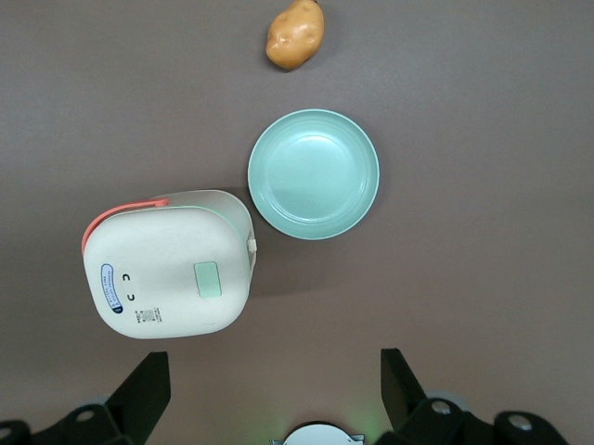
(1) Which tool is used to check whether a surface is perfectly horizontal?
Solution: A spirit level
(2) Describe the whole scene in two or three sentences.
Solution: A plain grey-brown surface is seen from above, with a potato near the top, a round turquoise dish in the middle and a white rice cooker with a reddish handle on the left. Dark gripper parts show along the bottom edge.
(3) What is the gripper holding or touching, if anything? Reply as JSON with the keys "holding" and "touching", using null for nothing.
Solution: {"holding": null, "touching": null}
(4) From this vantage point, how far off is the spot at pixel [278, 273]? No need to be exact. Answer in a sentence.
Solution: The spot at pixel [278, 273] sits about 615 millimetres away.
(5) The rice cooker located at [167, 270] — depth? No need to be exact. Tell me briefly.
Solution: 412 millimetres.
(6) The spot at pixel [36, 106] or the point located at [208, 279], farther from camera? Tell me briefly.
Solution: Farther: the spot at pixel [36, 106]
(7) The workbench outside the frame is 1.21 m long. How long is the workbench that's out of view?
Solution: 1.21 m
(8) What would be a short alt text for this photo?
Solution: Potato, plate and rice cooker from above
